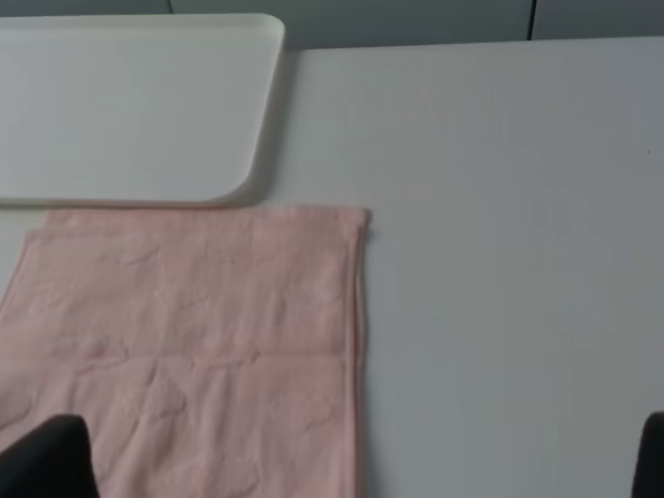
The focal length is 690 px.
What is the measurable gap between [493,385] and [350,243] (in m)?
0.145

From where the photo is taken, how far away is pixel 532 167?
0.538 m

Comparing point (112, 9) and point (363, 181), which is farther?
point (112, 9)

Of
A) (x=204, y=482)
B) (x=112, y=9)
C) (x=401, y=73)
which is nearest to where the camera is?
(x=204, y=482)

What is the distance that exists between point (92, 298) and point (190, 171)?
136 millimetres

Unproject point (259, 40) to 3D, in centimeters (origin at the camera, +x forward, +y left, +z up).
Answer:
(68.4, 7.1, 20.3)

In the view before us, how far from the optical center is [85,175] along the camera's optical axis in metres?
0.568

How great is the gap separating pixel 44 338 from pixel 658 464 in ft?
1.401

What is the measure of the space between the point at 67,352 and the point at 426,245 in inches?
9.88

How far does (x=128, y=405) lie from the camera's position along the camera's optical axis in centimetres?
42.1

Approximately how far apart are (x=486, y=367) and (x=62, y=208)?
1.121 ft

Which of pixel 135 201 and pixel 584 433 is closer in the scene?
pixel 584 433

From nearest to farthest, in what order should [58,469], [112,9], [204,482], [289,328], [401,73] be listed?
[58,469] → [204,482] → [289,328] → [401,73] → [112,9]

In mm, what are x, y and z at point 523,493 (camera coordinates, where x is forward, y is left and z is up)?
(371, -102, -131)

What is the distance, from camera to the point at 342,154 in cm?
56.4

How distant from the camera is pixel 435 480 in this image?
379mm

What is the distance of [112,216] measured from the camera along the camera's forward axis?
534 millimetres

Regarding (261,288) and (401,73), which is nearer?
(261,288)

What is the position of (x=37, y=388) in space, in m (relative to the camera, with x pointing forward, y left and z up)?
(0.435, 0.183, -0.087)

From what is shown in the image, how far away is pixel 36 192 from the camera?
1.826 ft

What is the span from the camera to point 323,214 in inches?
20.41

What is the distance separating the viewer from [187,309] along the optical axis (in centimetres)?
46.8

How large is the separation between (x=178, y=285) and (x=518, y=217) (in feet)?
0.809
